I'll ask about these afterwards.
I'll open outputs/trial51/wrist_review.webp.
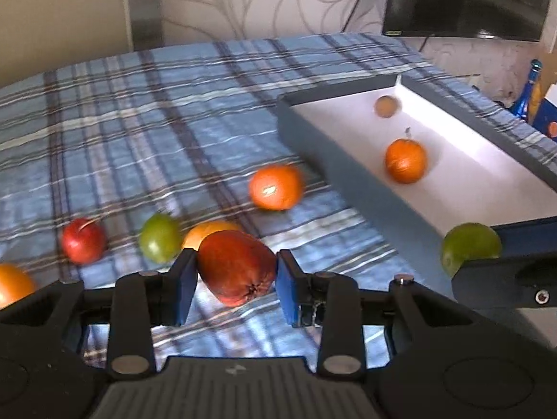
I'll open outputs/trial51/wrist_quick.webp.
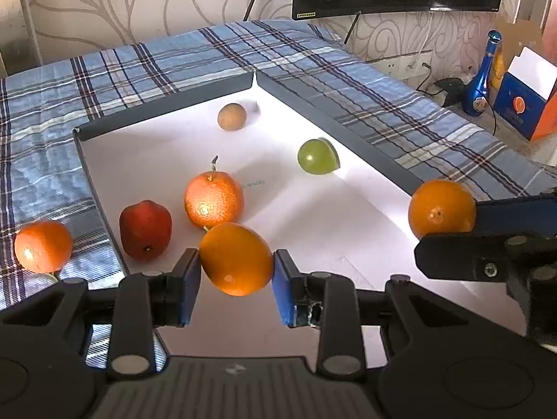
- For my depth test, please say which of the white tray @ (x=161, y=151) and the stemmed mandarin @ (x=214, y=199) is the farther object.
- The white tray.
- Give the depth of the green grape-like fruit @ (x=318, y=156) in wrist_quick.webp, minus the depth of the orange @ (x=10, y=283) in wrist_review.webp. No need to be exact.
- 77 millimeters.
